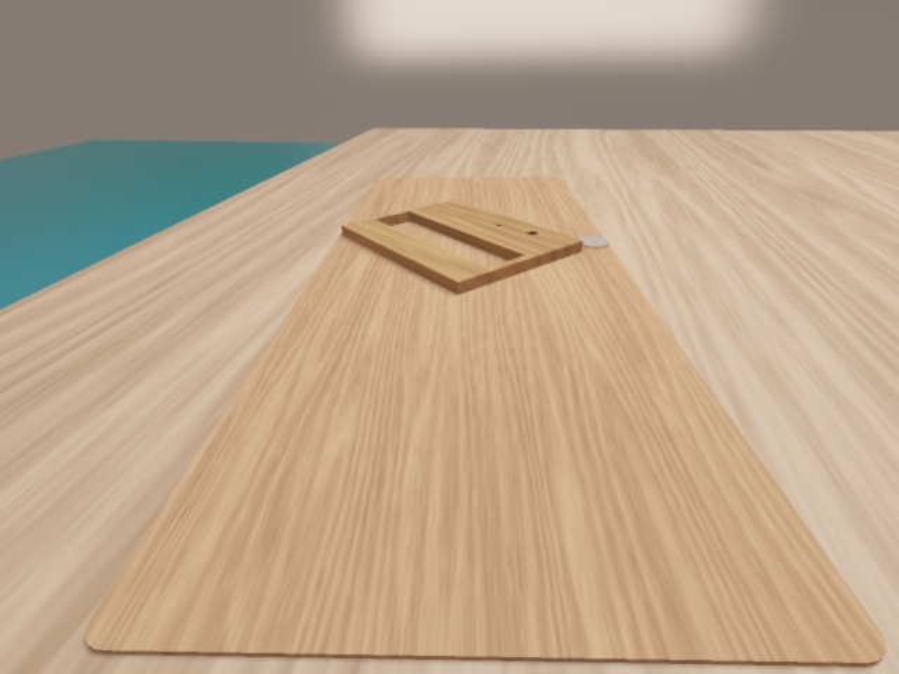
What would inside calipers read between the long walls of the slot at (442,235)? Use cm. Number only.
3.6
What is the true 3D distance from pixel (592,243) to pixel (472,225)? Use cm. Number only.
9.5
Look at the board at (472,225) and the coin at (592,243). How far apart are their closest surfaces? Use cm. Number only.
0.9
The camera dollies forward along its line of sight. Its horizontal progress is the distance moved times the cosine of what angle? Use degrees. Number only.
29
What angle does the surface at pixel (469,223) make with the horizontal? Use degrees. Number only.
0
